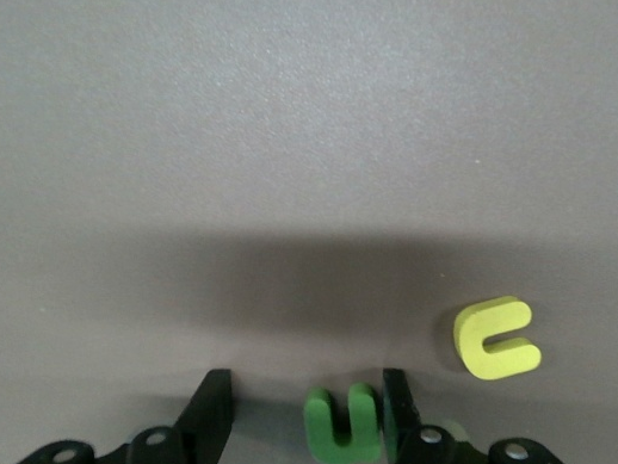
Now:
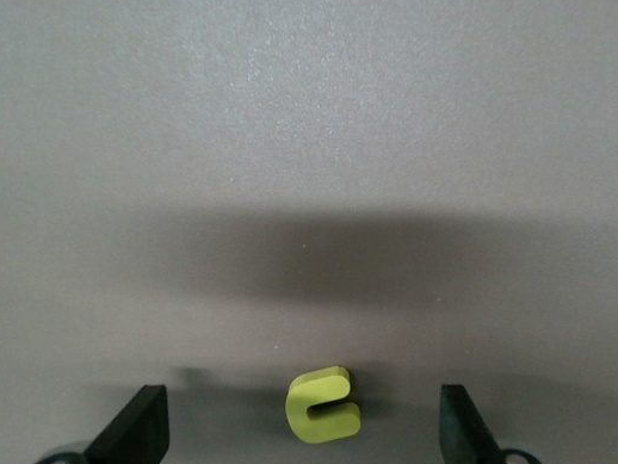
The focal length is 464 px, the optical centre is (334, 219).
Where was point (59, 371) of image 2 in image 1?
[199, 305]
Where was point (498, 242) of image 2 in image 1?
out of view
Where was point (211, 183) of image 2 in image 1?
[381, 90]
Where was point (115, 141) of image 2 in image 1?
[276, 44]
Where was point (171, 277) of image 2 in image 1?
[331, 196]
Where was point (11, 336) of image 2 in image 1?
[148, 265]
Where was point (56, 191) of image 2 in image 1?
[208, 100]
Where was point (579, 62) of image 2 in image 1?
out of view
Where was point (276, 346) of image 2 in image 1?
[444, 273]
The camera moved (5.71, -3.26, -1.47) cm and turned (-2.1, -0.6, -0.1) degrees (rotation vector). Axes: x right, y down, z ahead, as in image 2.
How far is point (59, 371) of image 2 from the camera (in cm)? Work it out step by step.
In image 1: (199, 305)
Lens distortion: small
Corrected for the turn = (199, 305) rotated by (2.1, 0.6, 0.1) degrees = (205, 287)
Parallax in x = 205 − 59 = 146 px
Pixels from centre = 205 − 334 = -129 px
Depth = (focal length × move right − pixels from centre × move ahead) ÷ parallax = (464 × 5.71 − (-129) × (-1.47)) ÷ 146 = (2649.44 − 189.63) ÷ 146 = 2459.81 ÷ 146 = 16.8 cm
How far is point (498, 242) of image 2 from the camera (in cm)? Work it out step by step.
In image 1: out of view, so can't triangulate
Estimated depth ≈ 15.7 cm
